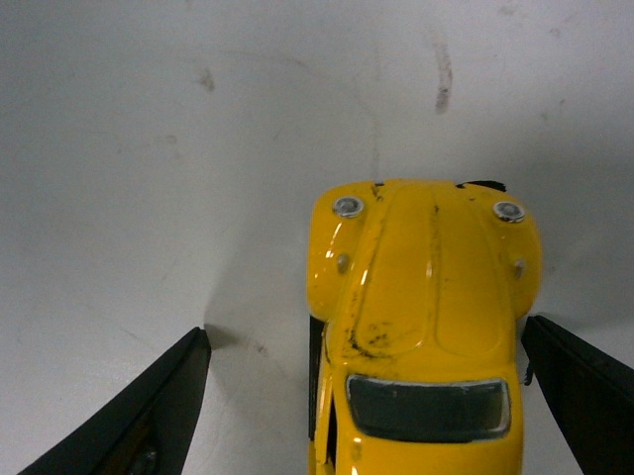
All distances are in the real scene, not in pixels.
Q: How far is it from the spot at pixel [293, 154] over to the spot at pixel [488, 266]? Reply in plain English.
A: Measured in 3D, the distance from the spot at pixel [293, 154] to the spot at pixel [488, 266] is 51 millimetres.
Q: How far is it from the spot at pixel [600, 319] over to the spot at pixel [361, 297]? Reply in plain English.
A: Measured in 3D, the distance from the spot at pixel [600, 319] to the spot at pixel [361, 297] is 77 millimetres.
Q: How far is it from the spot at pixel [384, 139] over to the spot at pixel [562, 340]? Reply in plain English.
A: Measured in 3D, the distance from the spot at pixel [384, 139] to the spot at pixel [562, 340] is 60 millimetres.
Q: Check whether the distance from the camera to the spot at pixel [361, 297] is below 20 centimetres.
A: Yes
